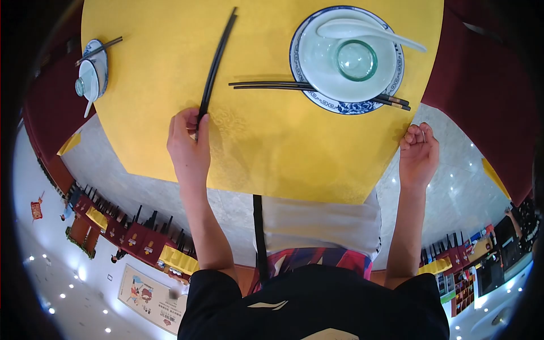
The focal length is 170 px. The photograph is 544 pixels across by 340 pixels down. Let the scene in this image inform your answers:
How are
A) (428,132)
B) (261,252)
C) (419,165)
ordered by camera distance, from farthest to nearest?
(261,252), (419,165), (428,132)

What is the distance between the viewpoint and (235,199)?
1896 millimetres

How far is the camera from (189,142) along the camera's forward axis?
241 millimetres

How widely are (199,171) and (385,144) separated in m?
0.335

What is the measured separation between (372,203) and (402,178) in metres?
0.252

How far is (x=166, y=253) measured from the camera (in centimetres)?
229.5

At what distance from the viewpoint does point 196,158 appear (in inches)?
10.04

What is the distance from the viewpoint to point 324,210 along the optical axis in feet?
1.612

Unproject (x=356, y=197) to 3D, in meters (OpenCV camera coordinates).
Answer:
(0.194, 0.062, 0.415)

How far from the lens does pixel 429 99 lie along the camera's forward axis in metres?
0.422

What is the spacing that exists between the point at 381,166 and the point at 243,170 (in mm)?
301

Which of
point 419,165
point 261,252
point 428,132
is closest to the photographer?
point 428,132

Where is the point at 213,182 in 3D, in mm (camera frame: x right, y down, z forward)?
(-174, 22, 424)

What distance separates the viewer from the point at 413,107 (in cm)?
22.1

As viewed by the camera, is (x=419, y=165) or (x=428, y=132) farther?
(x=419, y=165)

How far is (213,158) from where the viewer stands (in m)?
0.356

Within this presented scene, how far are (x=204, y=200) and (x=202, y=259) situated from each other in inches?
5.70

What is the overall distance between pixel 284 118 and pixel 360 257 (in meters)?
0.424

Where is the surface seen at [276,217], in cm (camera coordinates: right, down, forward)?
(-1.4, 13.0, 50.9)

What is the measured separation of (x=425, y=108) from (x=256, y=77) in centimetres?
127.1

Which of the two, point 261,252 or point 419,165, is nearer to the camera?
point 419,165

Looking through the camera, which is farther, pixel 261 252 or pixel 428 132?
pixel 261 252

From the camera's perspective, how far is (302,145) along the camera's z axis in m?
0.315
